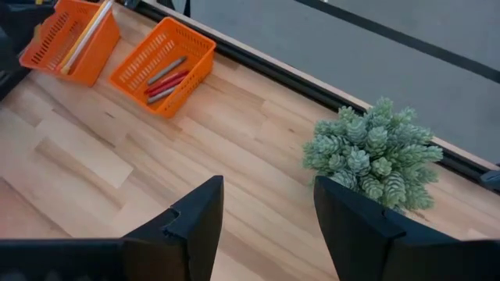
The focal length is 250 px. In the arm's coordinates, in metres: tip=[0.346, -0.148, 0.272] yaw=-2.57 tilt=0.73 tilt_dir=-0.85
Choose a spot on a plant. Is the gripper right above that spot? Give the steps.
Plant: at (371, 159)
Going straight down, the gripper lands at: (279, 221)
Offset right in the image ≈ 0.098 m
Offset up in the image ≈ 0.054 m
Image right, in the arm's axes = (cos(yaw), sin(yaw)) = (cos(-2.57), sin(-2.57)) = (-0.841, -0.541)
Image up, in the arm's axes = (-sin(yaw), cos(yaw)) = (0.541, -0.841)
Move = offset right · image right + offset up · image up = 0.098 · (-0.841, -0.541) + 0.054 · (0.541, -0.841) = (-0.053, -0.098) m
New position = tip + move = (0.346, -0.148) + (-0.053, -0.098) = (0.293, -0.246) m
Distance to move = √((-0.053)² + (-0.098)²) = 0.111 m
Lined up (within 0.02 m)? 0.111 ≥ 0.02, so no
